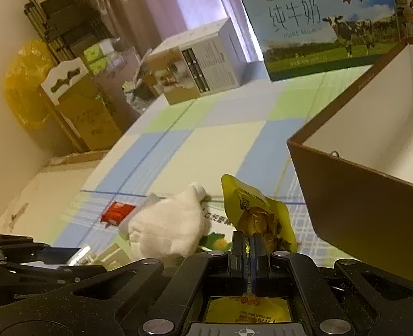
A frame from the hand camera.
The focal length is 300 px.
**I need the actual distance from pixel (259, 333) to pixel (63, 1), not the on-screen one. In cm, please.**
Just about 221.1 centimeters.

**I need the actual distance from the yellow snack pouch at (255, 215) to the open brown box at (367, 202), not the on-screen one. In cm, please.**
Just about 9.8 centimeters.

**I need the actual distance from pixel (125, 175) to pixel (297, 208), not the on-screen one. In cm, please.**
Just about 33.9 centimeters.

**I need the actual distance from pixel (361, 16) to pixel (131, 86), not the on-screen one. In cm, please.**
Just about 101.7 centimeters.

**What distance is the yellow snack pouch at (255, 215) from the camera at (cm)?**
Close to 13.4 centimeters.

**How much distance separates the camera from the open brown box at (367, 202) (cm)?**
Somewhere near 18.1 centimeters.

